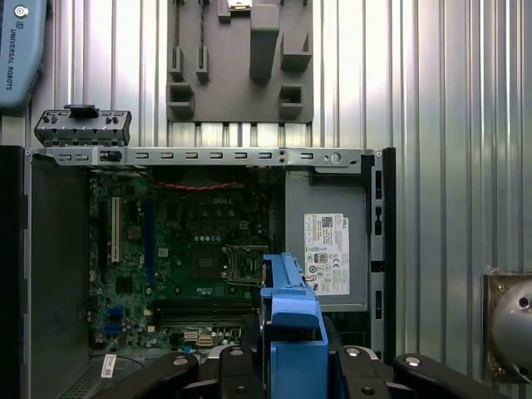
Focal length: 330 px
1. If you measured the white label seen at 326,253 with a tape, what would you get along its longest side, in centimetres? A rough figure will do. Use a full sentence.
A ruler laid along the white label seen at 326,253 would read about 8 centimetres.
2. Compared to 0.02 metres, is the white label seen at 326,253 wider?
yes
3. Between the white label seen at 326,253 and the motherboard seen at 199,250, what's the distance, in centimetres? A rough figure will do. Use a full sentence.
A straight line from the white label seen at 326,253 to the motherboard seen at 199,250 would be 20 centimetres long.
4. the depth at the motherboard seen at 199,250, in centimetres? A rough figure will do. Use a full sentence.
Seen from the camera, the motherboard seen at 199,250 lies at a depth of 44 centimetres.
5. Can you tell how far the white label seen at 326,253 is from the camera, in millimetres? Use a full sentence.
In this image, the depth of the white label seen at 326,253 is roughly 312 millimetres.
